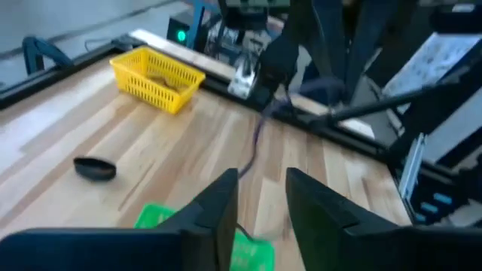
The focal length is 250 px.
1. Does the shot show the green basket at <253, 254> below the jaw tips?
Yes.
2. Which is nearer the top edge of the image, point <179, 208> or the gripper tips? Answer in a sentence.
The gripper tips are nearer the top of the image than point <179, 208>.
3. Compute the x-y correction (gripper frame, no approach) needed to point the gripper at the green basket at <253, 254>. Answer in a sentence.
The gripper should go 2 millimetres to the right and 170 millimetres down.
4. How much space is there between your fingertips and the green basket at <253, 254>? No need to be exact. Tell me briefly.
My estimate: 210 millimetres.
